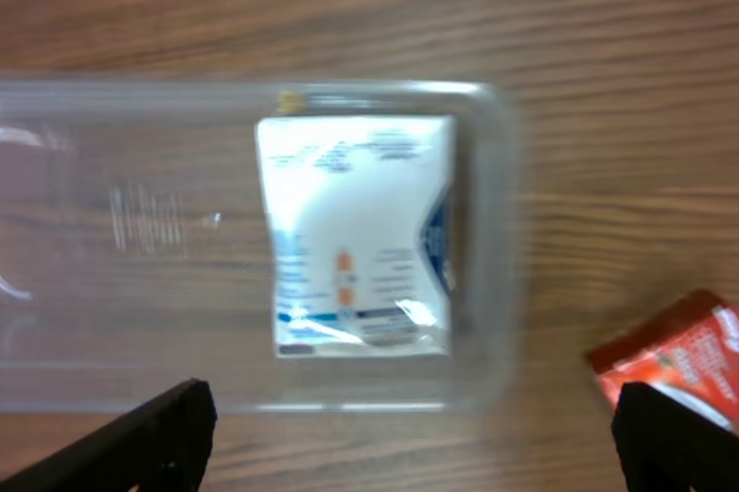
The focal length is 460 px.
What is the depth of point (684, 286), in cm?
28.8
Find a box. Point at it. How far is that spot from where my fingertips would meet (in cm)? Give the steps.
Where the fingertips would meet: pixel (406, 407), depth ≈ 9.5 cm
Box: pixel (360, 234), depth ≈ 20.4 cm
Forward = object depth - fingertip depth = 20.4 - 9.5 = 10.9 cm
Right of the fingertips ≈ -2.1 cm
Down from the fingertips ≈ -3.7 cm
Total distance = √(forward² + right² + down²) = √(10.9² + (-2.1)² + (-3.7)²) = 11.7 cm
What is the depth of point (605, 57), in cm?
26.1
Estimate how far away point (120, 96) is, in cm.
26.4
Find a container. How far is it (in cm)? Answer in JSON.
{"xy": [129, 229], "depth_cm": 27.9}
